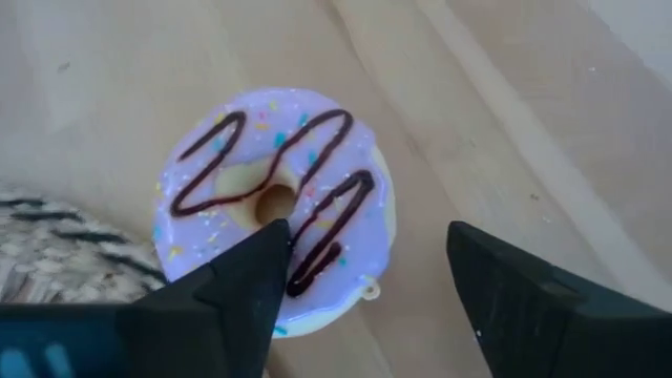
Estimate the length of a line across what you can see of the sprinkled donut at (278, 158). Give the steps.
Real size ≈ 7.4 cm
Opposite edges: (175, 149), (387, 262)
Size in pixels = √((387 - 175)² + (262 - 149)²) = 240 px
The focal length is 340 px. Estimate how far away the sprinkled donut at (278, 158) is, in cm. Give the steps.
Depth = focal length · real size / size in pixels = 340 · 7.4 / 240 = 10.5 cm
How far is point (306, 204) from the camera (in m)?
0.10
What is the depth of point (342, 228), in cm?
9.6
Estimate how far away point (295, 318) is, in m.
0.09
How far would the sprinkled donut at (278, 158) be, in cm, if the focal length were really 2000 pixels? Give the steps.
Depth = focal length · real size / size in pixels = 2000 · 7.4 / 240 = 61.7 cm
